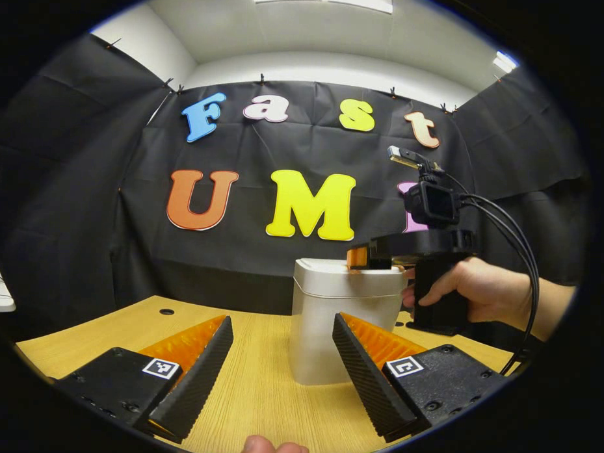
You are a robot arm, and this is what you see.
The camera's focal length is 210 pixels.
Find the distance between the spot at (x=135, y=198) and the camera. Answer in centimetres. Maybe 64.7 cm.
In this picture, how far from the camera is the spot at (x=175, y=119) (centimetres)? About 76.9 cm.
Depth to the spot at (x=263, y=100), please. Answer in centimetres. It's 83.9 cm away.
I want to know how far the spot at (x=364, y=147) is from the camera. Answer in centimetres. 83.9 cm, roughly.
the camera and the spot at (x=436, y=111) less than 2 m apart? yes
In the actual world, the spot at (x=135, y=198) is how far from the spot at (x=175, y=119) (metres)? 0.502 m
